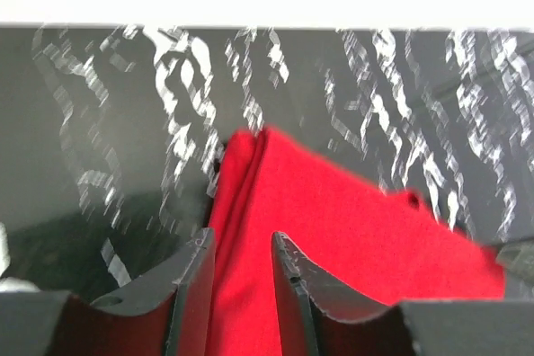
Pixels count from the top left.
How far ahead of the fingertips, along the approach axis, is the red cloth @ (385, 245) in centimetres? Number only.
5.7
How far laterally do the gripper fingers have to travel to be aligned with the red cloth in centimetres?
10.2 right
